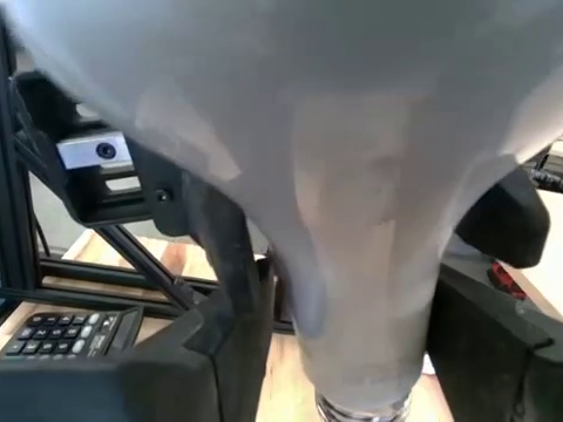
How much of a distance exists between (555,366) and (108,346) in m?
0.462

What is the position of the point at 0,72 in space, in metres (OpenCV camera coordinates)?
(-0.266, -0.132, 0.373)

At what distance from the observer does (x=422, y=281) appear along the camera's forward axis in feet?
0.258

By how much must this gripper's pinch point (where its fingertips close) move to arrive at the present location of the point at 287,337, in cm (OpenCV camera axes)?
(-0.8, 15.7, 41.6)

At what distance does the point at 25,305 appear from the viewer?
19.49 inches

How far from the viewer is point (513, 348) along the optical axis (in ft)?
0.193

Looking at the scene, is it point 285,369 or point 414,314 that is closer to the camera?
point 414,314

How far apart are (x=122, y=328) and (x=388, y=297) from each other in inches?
17.59

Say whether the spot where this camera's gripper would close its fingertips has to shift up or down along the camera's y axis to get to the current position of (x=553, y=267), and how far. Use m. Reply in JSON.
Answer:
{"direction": "down", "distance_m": 0.088}

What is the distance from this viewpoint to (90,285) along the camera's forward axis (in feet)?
1.731

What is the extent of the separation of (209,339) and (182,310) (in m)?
0.475

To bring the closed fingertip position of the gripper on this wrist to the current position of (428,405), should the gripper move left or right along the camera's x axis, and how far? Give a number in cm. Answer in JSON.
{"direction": "right", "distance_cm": 16.5}

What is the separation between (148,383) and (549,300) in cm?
70.6

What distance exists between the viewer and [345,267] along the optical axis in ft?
0.245

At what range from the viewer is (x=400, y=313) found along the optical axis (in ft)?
0.265

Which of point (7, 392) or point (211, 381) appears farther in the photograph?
point (211, 381)

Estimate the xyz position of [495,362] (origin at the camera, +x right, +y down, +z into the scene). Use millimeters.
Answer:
(38, 27, 64)

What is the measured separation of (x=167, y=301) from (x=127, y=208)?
39.1 centimetres

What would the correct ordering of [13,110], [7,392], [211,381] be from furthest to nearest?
[13,110] > [211,381] > [7,392]

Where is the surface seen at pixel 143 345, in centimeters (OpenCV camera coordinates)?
(-2.2, 2.2, 6.2)

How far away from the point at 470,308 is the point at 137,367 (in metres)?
0.061

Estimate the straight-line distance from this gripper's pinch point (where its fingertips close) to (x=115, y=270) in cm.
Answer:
51.0

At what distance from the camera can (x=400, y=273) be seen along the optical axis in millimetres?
75

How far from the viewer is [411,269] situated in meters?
0.075

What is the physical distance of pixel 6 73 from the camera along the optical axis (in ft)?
1.228

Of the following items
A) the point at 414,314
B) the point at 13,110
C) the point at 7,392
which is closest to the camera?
the point at 7,392
